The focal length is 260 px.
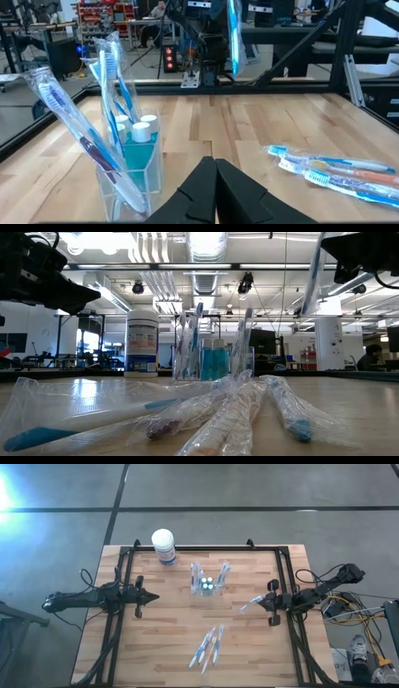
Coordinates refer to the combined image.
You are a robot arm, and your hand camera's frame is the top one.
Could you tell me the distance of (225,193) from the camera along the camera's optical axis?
82 mm

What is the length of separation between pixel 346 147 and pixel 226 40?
399 millimetres

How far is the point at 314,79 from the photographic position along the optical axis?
818 millimetres

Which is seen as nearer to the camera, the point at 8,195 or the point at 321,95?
the point at 8,195

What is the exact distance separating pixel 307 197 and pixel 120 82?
299mm

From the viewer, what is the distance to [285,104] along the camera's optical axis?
0.682 meters

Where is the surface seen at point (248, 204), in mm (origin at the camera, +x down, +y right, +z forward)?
(24, 13, 66)

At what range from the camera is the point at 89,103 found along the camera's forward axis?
715 mm

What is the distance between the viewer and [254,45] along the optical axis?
1.170 meters

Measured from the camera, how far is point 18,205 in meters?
0.350

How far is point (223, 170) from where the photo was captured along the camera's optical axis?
9.2cm

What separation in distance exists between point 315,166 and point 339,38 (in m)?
0.455

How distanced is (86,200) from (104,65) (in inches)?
7.79

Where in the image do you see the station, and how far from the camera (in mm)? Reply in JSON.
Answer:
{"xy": [124, 165], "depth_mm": 312}

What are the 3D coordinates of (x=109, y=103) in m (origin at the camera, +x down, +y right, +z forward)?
(-0.010, -0.106, 0.299)

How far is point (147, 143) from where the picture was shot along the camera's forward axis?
33.5 cm

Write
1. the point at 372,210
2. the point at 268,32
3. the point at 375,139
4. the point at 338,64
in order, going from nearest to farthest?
1. the point at 372,210
2. the point at 375,139
3. the point at 338,64
4. the point at 268,32

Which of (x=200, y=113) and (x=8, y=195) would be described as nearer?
(x=8, y=195)
